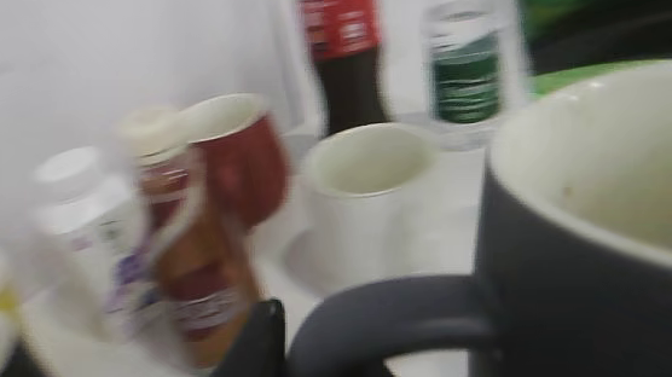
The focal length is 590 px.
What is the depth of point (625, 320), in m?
0.067
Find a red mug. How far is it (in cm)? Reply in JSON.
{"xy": [232, 128], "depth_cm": 48.6}
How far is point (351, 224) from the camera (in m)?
0.333
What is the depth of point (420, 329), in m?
0.083
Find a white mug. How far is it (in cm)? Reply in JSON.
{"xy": [370, 177], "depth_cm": 38.8}
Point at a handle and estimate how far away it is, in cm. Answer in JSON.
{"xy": [366, 324], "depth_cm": 8.5}
